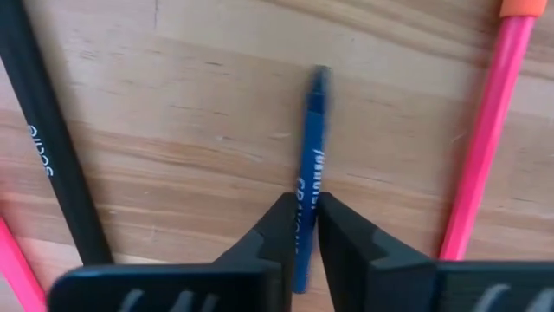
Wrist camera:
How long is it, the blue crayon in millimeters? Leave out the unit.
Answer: 87
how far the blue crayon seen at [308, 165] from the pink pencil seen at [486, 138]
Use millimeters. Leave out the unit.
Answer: 62
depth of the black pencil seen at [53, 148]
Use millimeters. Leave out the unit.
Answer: 93
